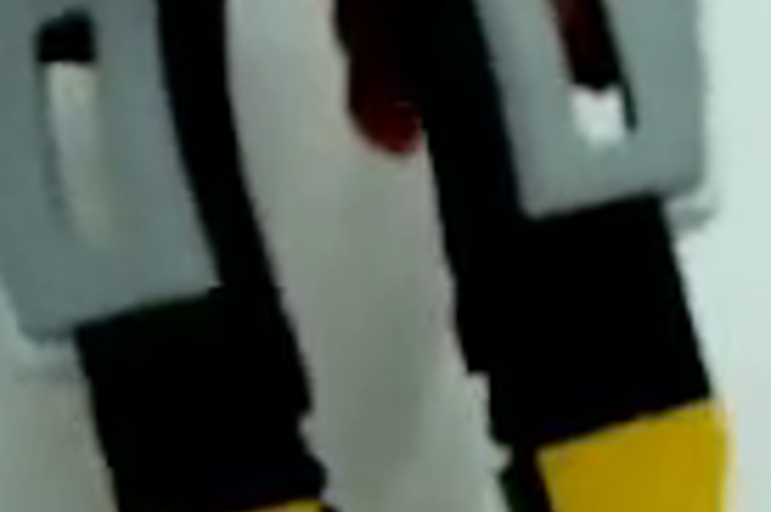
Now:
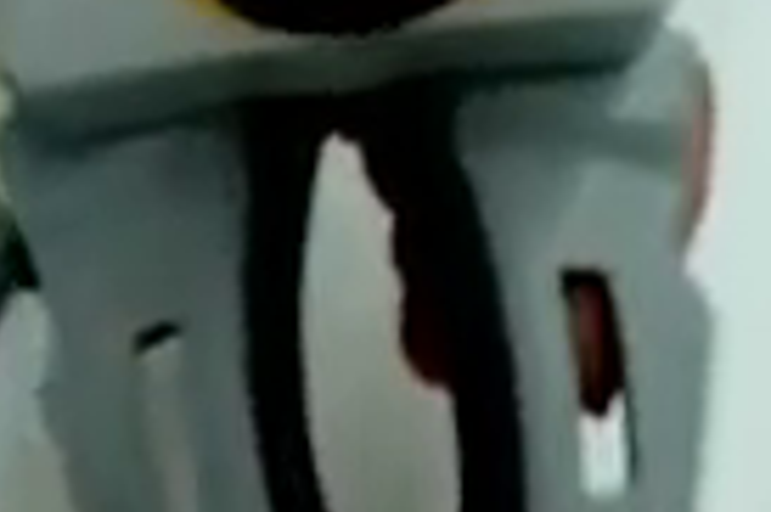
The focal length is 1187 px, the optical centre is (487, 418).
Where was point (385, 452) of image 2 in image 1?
[340, 302]
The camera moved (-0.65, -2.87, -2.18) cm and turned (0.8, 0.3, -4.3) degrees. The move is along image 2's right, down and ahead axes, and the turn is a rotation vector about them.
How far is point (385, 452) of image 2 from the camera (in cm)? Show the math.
Same point in image 1: (340, 302)
Lens distortion: small
Corrected for the turn = (340, 302) rotated by (-0.8, -0.3, 4.3) degrees = (342, 308)
Parallax in y = 308 − 452 = -144 px
Pixels from centre = 308 − 418 = -110 px
Depth = (focal length × move down − pixels from centre × move ahead) ÷ parallax = (1187 × (-2.87) − (-110) × (-2.18)) ÷ (-144) = (-3406.69 − 239.8) ÷ (-144) = -3646.49 ÷ (-144) = 25.3 cm
